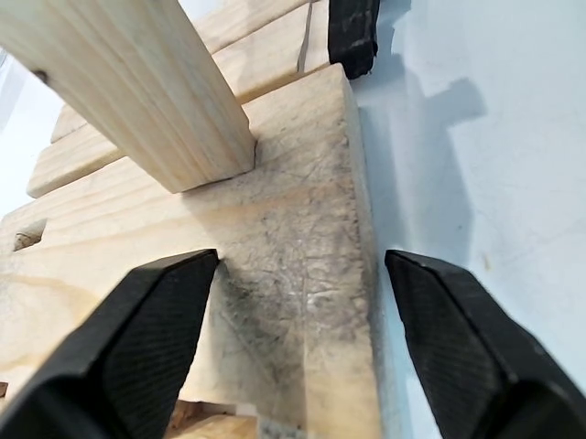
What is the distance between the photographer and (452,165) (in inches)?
4.51

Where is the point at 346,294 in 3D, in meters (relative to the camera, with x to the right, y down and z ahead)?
(0.014, 0.016, 0.079)

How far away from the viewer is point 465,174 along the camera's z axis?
0.11 meters

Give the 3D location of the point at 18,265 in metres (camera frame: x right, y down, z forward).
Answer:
(-0.162, 0.016, 0.159)

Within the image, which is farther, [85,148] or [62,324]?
[85,148]

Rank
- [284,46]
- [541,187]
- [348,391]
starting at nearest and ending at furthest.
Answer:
[348,391] < [541,187] < [284,46]

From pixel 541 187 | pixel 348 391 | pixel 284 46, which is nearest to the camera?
pixel 348 391

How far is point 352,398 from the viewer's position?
0.07 metres

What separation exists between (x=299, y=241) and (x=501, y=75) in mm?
116

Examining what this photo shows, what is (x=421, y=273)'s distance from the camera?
0.07 m

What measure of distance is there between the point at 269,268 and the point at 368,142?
83 mm

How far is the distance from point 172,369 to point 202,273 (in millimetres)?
28

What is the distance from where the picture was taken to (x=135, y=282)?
6.6 cm

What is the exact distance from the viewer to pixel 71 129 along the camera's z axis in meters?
0.20

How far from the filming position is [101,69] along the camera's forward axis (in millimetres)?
75

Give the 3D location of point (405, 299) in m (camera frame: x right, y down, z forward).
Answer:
(0.031, 0.018, 0.082)

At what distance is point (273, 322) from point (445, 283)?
5.0cm

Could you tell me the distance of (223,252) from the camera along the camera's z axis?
0.10 meters

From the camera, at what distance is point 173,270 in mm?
72

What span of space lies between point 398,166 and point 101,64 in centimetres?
11.1

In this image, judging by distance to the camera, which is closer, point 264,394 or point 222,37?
point 264,394

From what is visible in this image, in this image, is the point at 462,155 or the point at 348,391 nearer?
the point at 348,391

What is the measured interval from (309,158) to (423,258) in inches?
1.99
